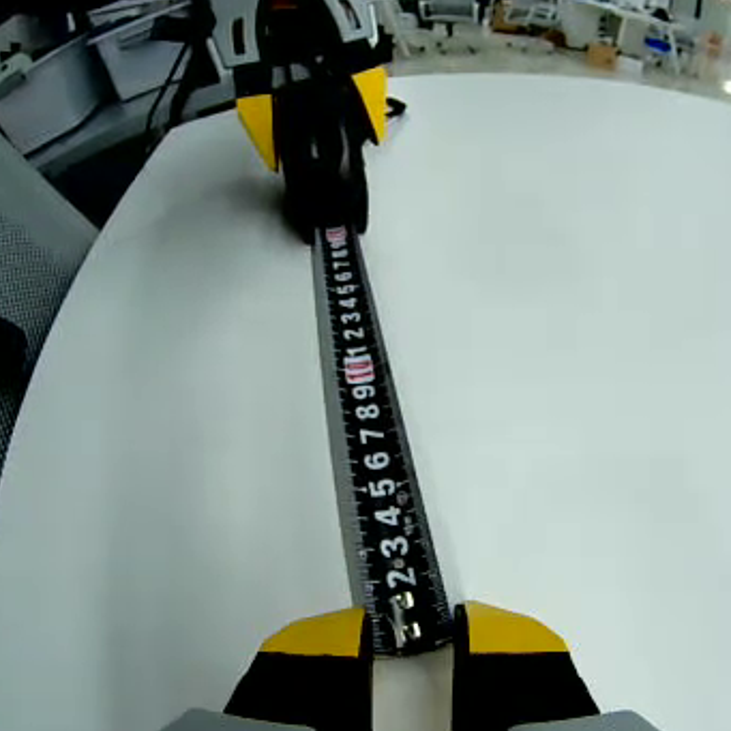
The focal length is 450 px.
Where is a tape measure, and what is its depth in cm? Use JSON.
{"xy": [389, 539], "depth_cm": 13.0}
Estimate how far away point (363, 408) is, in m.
0.162
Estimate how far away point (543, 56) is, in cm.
308.2
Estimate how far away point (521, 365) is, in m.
0.180
